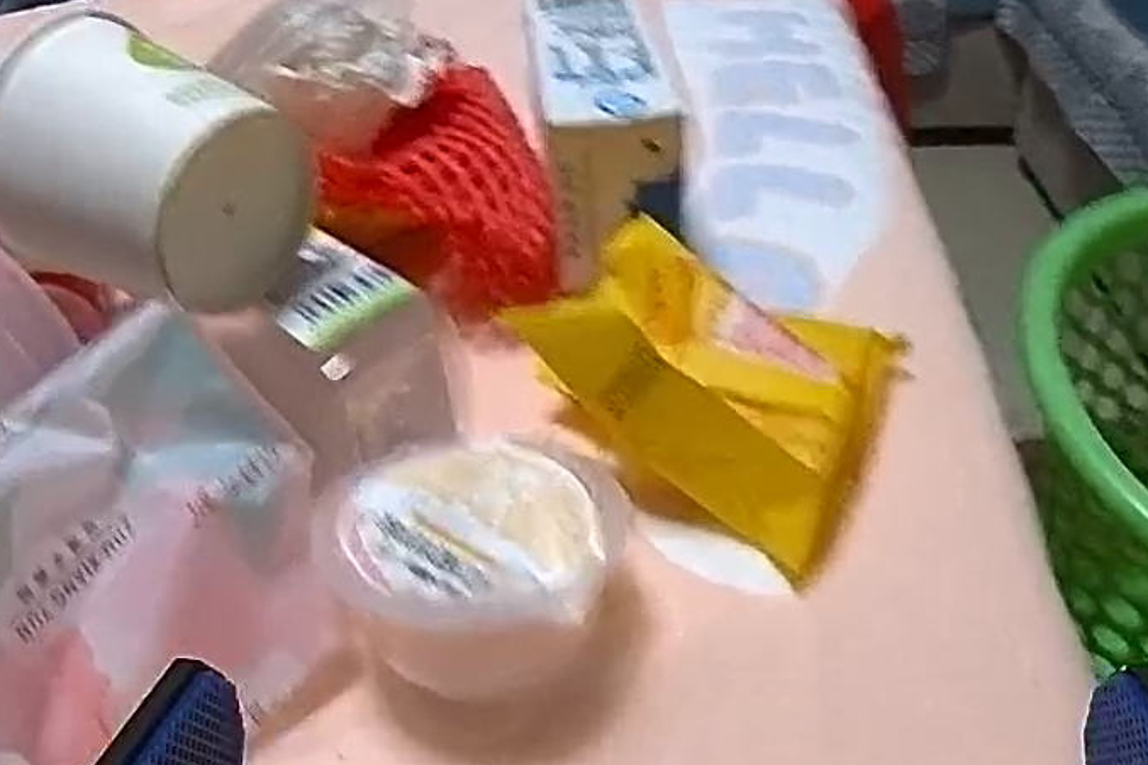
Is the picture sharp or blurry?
somewhat blurry
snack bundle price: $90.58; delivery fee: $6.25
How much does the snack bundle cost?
$90.58
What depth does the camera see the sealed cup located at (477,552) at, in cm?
21.5 centimetres
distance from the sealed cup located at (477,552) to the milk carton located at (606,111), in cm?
14.2 centimetres
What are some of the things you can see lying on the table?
paper cup, red netting, carton, yellow wrapper, sealed cup, plastic packaging
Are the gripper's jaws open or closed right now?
The gripper is open, with its two jaws far apart.
